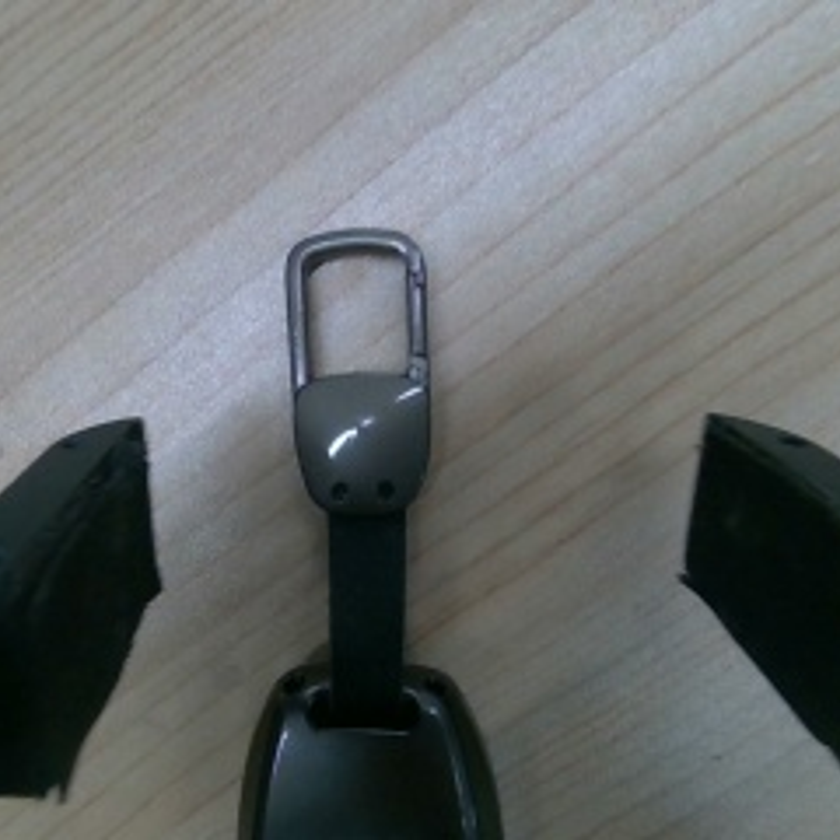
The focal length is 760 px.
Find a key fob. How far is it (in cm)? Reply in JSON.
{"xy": [365, 698], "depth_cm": 10.9}
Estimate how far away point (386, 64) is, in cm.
11.6
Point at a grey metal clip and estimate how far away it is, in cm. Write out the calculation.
Position in the image: (355, 330)
Edge pixels: (355, 229), (365, 512)
Apparent size = sqrt((365 - 355)^2 + (512 - 229)^2) = 283 px
Physical size: about 4.3 cm
Distance from the camera = focal length * physical size / apparent size = 760 * 4.3 / 283 = 11.5 cm
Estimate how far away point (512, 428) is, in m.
0.12
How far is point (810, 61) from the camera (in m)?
0.11
